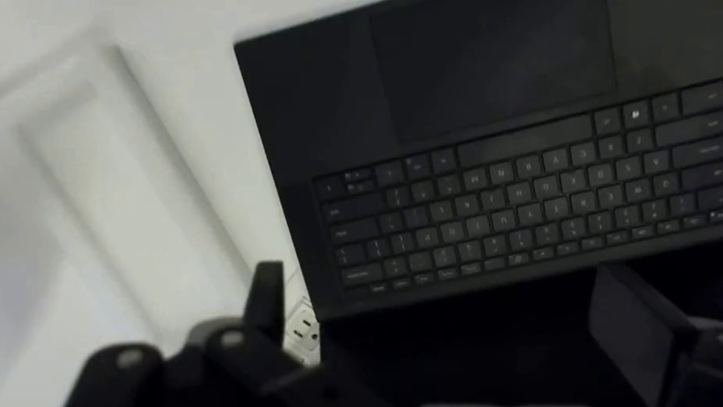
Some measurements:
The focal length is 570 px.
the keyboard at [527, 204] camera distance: 42.7 centimeters
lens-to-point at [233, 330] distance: 11.5 centimeters
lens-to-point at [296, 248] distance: 44.0 centimeters
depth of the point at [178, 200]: 42.0 centimeters
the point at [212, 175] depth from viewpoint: 42.6 centimeters
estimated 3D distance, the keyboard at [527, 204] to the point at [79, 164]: 33.4 centimeters
